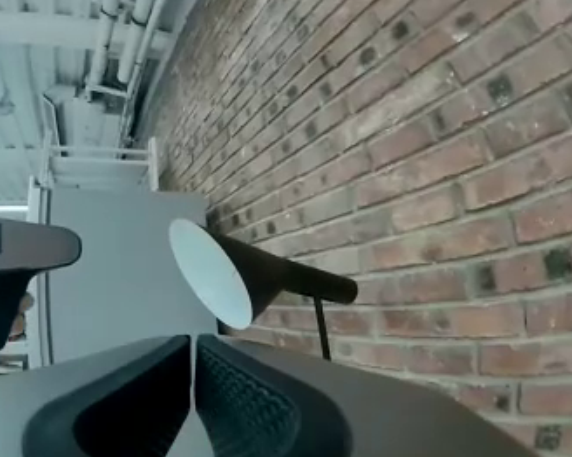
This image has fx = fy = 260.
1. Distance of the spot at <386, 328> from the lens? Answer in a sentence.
The distance between the lens and the spot at <386, 328> is 46.5 cm.
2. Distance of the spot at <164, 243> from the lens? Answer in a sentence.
The distance between the lens and the spot at <164, 243> is 70.7 cm.
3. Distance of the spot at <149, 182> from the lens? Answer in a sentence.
The distance between the lens and the spot at <149, 182> is 143.5 cm.
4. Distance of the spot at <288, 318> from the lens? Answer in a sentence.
The distance between the lens and the spot at <288, 318> is 64.5 cm.
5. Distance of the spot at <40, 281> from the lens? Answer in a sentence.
The distance between the lens and the spot at <40, 281> is 45.7 cm.
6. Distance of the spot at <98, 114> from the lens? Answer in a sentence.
The distance between the lens and the spot at <98, 114> is 154.2 cm.
